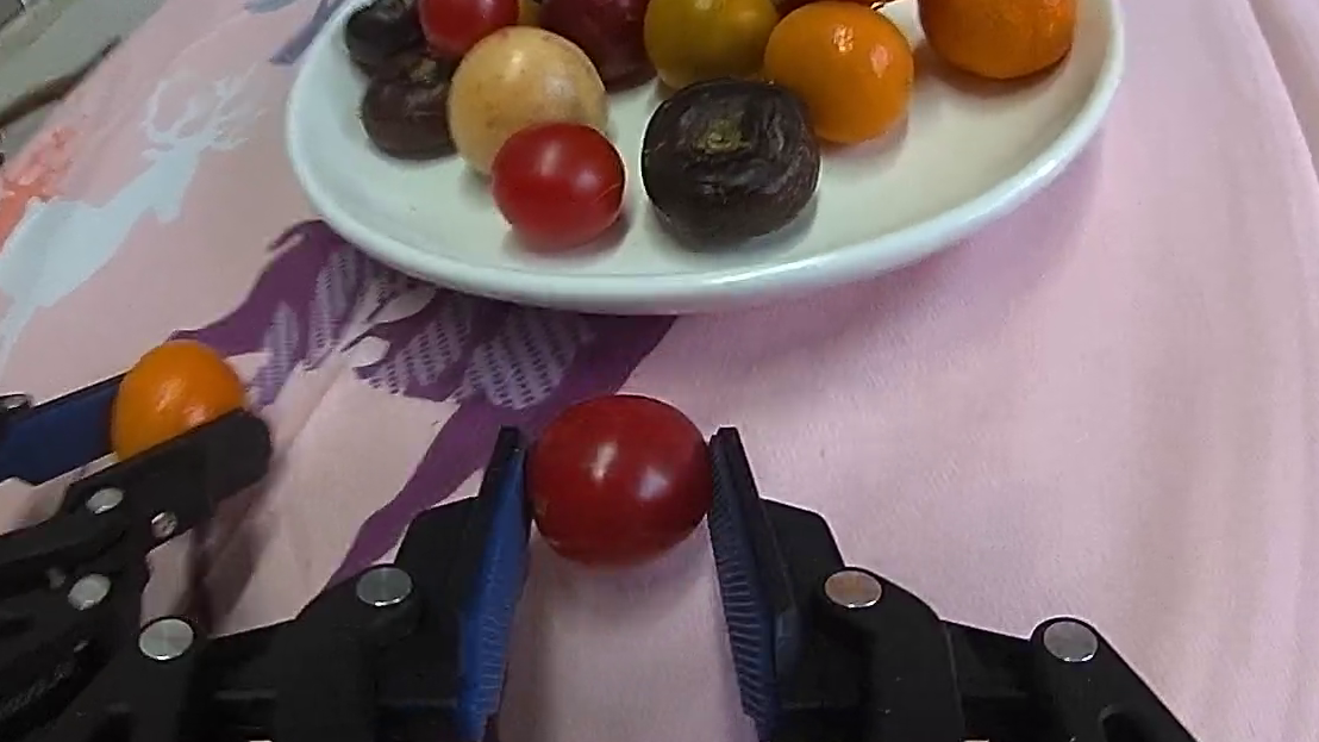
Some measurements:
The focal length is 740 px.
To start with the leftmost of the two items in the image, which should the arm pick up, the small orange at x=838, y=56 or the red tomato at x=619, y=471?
the red tomato
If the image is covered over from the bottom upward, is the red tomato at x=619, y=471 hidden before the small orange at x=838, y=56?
yes
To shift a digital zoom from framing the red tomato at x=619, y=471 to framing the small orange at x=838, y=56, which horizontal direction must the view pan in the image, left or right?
right
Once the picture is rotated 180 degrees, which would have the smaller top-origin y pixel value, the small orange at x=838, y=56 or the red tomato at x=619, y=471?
the red tomato
